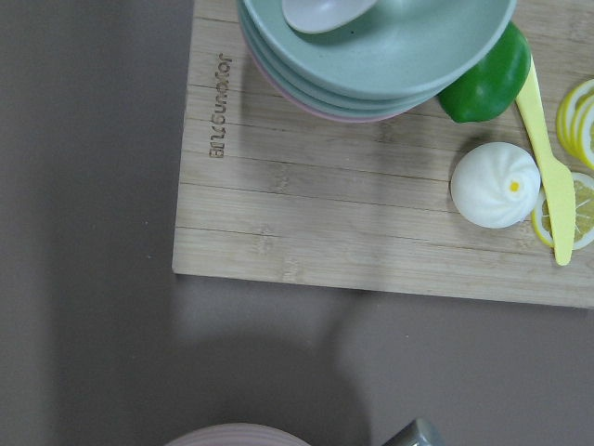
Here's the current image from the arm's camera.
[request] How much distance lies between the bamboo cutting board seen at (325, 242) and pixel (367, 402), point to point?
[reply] 13.7 cm
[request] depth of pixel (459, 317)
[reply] 34.2 cm
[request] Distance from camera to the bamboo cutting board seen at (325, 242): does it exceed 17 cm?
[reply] yep
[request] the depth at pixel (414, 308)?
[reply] 33.8 cm
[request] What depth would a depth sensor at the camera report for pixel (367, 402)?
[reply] 34.3 cm
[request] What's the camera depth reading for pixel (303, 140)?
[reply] 30.3 cm
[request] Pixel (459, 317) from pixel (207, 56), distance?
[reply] 27.3 cm
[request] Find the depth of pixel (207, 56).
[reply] 29.3 cm
